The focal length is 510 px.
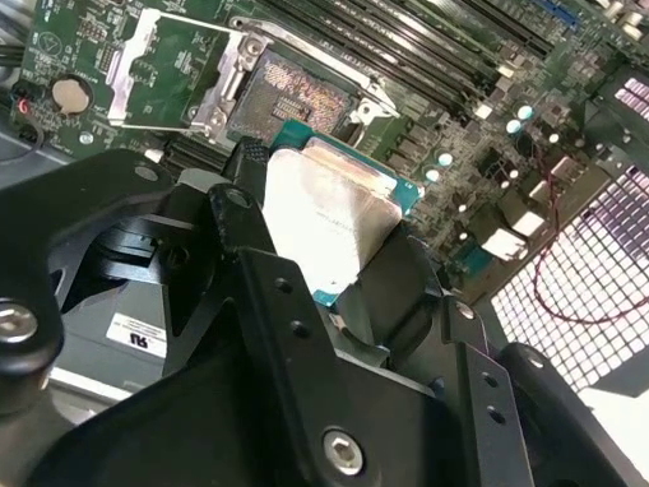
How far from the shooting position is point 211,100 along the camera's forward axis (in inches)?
10.76

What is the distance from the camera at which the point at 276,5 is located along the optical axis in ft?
0.825

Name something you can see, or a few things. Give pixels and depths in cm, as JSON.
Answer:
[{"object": "cpu", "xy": [332, 223], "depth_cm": 14.7}]

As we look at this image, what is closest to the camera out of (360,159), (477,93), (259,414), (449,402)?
(259,414)

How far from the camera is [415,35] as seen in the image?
0.263m

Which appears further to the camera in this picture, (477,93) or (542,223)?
(542,223)

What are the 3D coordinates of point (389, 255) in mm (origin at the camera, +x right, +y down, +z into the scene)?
(18, 3, 147)

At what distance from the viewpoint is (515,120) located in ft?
0.942

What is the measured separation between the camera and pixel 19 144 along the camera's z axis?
0.927ft

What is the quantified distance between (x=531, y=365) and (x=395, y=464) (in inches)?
1.99

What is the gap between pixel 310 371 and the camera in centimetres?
7.1

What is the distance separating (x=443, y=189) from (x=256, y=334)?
0.265m

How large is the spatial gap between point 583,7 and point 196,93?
0.622 ft

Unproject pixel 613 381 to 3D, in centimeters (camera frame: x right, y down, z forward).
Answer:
(12.6, 6.0, 22.9)

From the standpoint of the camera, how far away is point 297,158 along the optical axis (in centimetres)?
13.5

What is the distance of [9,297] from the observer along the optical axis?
0.060m

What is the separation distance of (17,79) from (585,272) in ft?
1.111

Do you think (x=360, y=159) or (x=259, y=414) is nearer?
(x=259, y=414)
